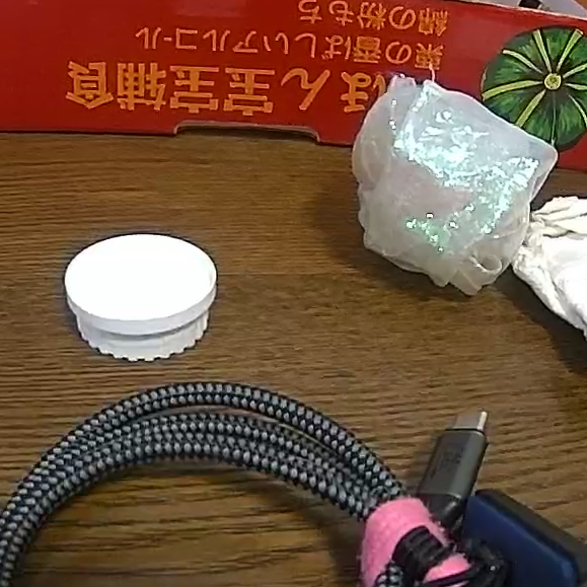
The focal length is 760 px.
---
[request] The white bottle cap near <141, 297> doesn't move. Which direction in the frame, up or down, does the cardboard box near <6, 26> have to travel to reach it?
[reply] Down.
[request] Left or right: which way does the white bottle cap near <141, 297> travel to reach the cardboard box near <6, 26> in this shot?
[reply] Left.
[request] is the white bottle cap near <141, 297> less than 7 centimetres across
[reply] Yes.
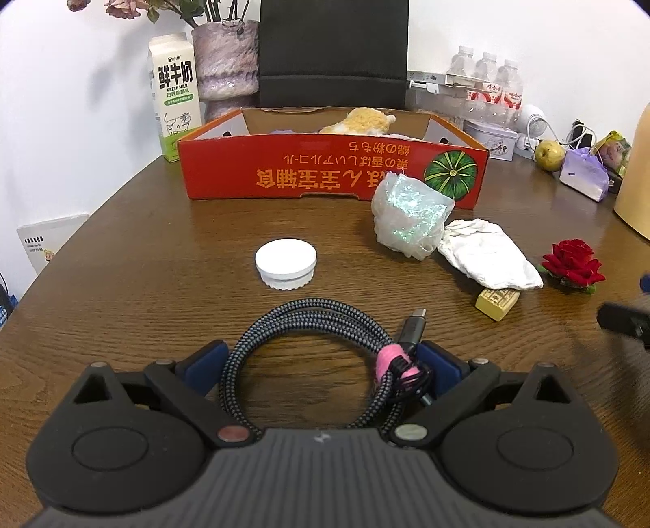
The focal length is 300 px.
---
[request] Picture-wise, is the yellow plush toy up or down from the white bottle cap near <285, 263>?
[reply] Up.
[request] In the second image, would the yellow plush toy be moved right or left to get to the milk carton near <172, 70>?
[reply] Left.
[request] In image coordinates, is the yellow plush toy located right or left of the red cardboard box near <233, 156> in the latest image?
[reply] Right.
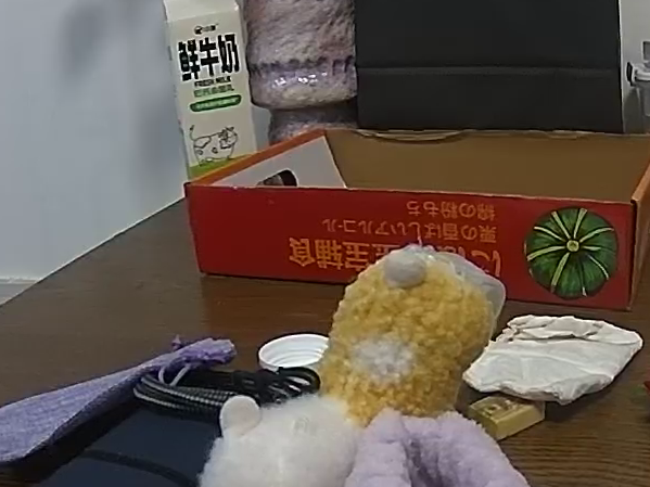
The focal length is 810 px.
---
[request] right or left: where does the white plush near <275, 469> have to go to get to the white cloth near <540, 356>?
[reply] Right.
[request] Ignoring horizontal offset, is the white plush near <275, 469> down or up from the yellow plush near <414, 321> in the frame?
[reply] Down.
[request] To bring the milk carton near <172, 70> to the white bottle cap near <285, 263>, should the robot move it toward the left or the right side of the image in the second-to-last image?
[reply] Right.
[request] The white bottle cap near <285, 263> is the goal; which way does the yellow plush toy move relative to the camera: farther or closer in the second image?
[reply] Closer.
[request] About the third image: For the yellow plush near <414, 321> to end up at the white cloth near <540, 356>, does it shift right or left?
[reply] Right.
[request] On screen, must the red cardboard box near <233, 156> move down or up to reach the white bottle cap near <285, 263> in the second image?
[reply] Down.
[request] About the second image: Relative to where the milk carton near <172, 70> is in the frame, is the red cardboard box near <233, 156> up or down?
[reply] Down.
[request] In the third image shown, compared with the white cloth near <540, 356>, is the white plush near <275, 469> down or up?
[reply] Down.
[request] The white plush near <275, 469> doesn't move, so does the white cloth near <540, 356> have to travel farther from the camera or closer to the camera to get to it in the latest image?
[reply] Closer.
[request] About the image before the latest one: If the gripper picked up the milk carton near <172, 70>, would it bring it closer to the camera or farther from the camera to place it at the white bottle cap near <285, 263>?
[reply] Closer.
